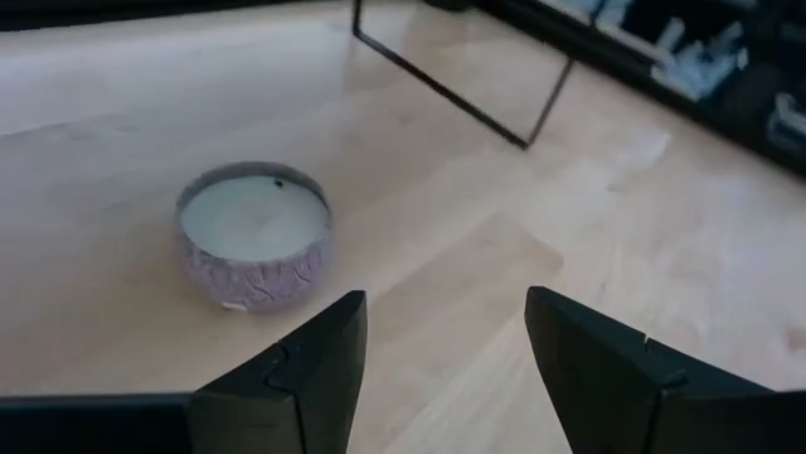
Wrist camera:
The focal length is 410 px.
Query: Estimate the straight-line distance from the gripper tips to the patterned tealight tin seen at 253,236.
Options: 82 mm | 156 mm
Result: 82 mm
